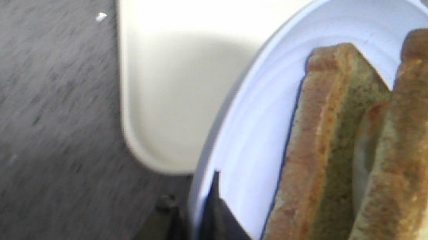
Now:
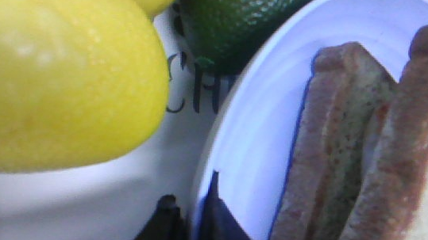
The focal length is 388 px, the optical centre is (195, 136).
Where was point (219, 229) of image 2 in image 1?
on the gripper
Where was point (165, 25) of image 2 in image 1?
out of view
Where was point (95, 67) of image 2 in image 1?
out of view
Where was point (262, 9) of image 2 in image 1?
out of view
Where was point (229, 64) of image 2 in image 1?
out of view
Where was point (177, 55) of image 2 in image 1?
out of view
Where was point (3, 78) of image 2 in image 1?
out of view
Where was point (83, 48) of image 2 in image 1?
out of view
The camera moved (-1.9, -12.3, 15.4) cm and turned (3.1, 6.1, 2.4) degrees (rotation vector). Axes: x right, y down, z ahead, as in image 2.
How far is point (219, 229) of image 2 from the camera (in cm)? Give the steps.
In image 1: it moves with the camera, so can't triangulate
Estimated depth ≈ 9.6 cm
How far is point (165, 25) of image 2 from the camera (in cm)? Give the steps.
In image 1: out of view, so can't triangulate
Estimated depth ≈ 18.6 cm
